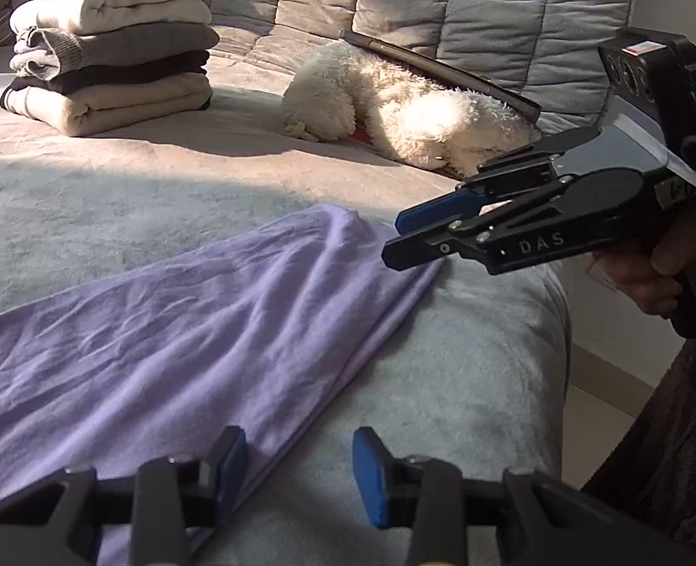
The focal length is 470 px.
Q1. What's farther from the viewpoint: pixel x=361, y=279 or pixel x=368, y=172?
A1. pixel x=368, y=172

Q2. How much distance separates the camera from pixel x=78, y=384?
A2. 155 mm

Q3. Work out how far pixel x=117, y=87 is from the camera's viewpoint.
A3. 390 mm

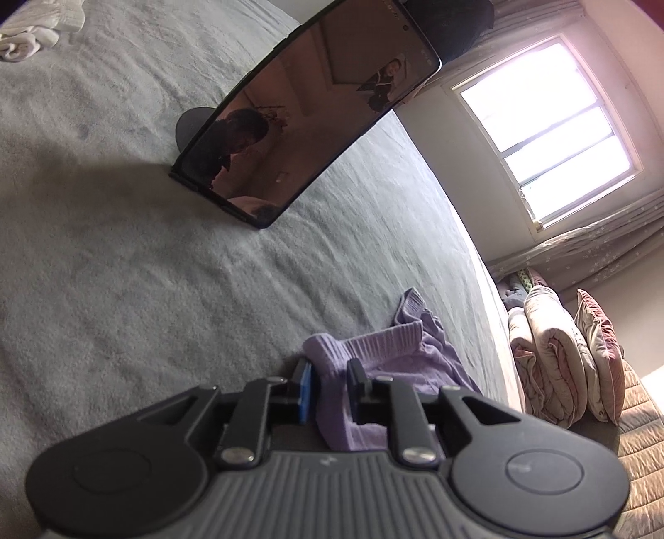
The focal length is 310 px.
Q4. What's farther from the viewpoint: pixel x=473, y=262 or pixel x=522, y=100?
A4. pixel x=522, y=100

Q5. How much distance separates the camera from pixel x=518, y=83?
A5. 1788 mm

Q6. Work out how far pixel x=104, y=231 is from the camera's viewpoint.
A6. 103 mm

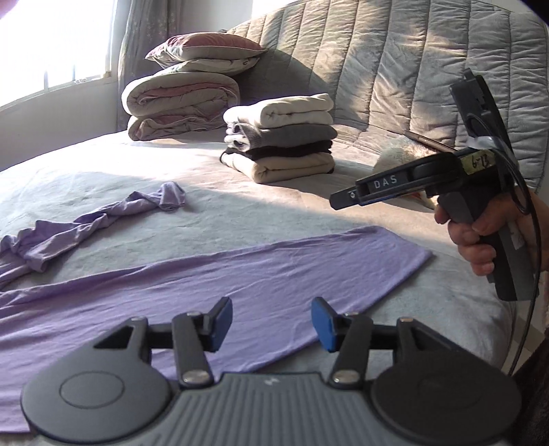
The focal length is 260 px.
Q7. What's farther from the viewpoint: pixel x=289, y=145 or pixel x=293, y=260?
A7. pixel x=289, y=145

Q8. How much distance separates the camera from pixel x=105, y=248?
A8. 255 mm

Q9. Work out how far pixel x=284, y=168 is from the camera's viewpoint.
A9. 465 mm

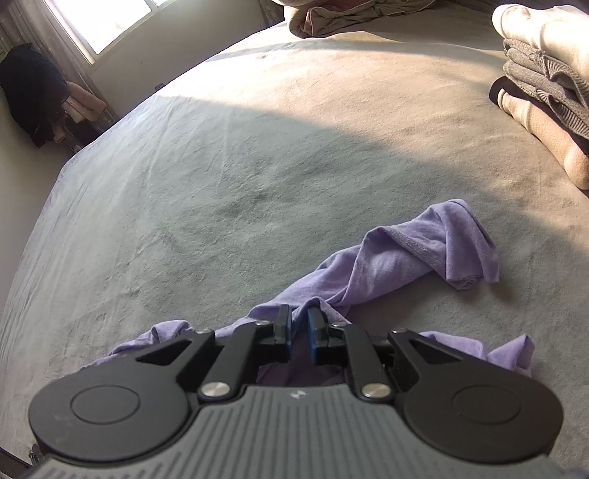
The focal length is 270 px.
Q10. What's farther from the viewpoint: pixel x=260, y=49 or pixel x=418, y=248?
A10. pixel x=260, y=49

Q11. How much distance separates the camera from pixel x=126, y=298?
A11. 291 mm

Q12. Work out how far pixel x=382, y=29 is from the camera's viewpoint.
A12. 467 mm

